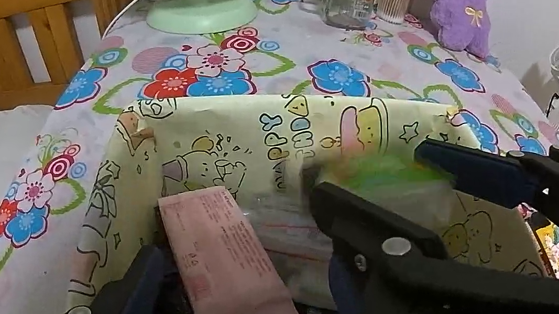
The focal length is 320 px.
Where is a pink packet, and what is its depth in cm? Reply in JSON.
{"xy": [230, 269], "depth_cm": 13.5}
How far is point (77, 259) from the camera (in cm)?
10.0
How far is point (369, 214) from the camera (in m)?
0.086
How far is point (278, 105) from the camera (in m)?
0.159
